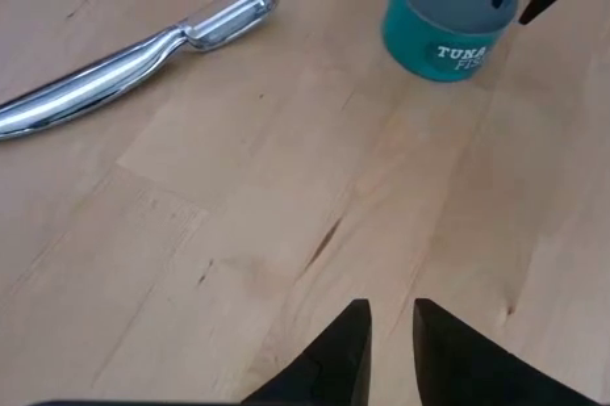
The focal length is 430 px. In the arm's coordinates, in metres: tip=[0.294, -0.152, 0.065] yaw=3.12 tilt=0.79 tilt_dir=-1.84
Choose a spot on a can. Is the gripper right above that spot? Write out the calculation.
Can: pixel (443, 38)
Where the gripper would land: (334, 355)
Gap right in the picture: about 0.046 m
Gap up in the picture: about 0.147 m
Picture right, in the arm's axes = (cos(yaw), sin(yaw)) = (cos(3.12), sin(3.12)) = (-1.000, 0.022)
Picture up, in the arm's axes = (-sin(yaw), cos(yaw)) = (-0.022, -1.000)
Move = gap right * picture right + gap up * picture up = 0.046 * (-1.000, 0.022) + 0.147 * (-0.022, -1.000) = (-0.049, -0.146) m
Goal = tip + move = (0.294, -0.152) + (-0.049, -0.146) = (0.245, -0.298) m
Length of the move = sqrt((-0.049)^2 + (-0.146)^2) = 0.154 m
Lined up (within 0.02 m)? 0.154 >= 0.02, so no
